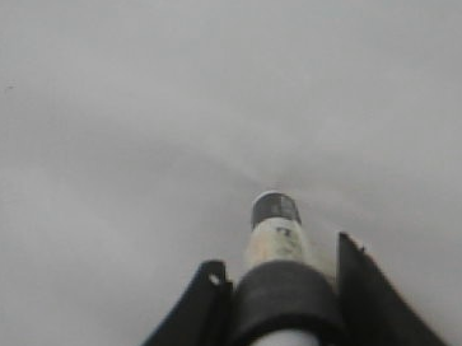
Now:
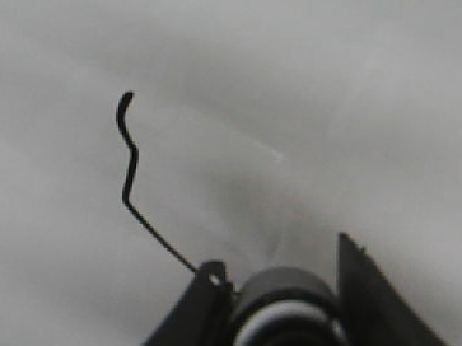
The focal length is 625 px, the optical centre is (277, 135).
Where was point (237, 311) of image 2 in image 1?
on the gripper
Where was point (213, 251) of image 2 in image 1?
hidden
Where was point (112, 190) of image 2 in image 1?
hidden
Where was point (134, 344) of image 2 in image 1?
out of view
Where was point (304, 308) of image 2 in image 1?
on the gripper
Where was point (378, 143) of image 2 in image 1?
out of view
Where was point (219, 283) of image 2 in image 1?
on the gripper
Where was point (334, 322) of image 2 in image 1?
on the gripper
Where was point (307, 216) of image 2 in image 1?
[425, 312]
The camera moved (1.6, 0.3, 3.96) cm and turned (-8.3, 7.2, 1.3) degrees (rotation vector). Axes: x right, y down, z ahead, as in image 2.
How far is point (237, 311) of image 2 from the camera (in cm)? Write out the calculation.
Same point in image 1: it moves with the camera, so can't triangulate
Estimated depth ≈ 9.2 cm
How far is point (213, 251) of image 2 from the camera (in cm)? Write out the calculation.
Same point in image 1: hidden, so can't triangulate
Estimated depth ≈ 22.0 cm
